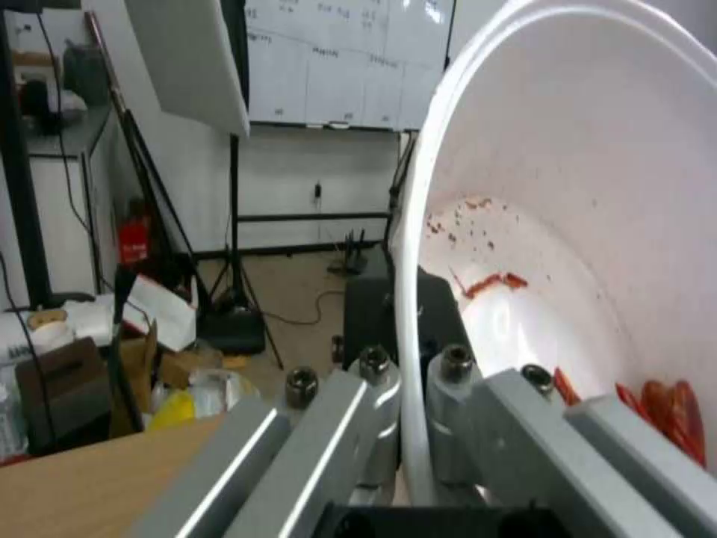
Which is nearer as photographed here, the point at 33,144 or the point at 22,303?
the point at 22,303

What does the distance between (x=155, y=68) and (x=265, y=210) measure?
1.437 meters

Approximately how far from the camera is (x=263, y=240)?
294.4 centimetres

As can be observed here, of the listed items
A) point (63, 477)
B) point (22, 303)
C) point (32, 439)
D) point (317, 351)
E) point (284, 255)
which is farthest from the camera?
point (284, 255)

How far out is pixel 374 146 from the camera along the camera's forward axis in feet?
10.234

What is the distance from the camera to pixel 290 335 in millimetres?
2294

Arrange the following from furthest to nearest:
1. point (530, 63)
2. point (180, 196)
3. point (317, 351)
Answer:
point (180, 196), point (317, 351), point (530, 63)

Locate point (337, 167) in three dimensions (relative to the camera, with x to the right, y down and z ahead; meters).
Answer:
(-0.173, -0.649, 3.037)

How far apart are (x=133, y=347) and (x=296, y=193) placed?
1697 millimetres

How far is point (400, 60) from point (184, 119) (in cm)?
161.3

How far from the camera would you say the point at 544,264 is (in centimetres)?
23.1

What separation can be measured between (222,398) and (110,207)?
1049mm

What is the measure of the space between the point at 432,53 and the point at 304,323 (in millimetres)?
1910

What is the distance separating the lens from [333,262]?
313.4 centimetres

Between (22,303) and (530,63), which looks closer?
(530,63)

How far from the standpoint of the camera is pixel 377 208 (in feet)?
11.003

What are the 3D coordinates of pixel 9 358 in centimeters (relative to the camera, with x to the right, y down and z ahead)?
(-74.1, 14.0, 76.1)

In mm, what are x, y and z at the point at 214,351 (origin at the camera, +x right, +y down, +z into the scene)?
(-697, 296, 1759)

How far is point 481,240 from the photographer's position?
0.223m

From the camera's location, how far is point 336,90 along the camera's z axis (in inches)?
103.83

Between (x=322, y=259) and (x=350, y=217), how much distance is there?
0.366 metres

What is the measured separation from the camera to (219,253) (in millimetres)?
2865

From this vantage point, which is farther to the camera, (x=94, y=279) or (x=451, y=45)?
(x=451, y=45)
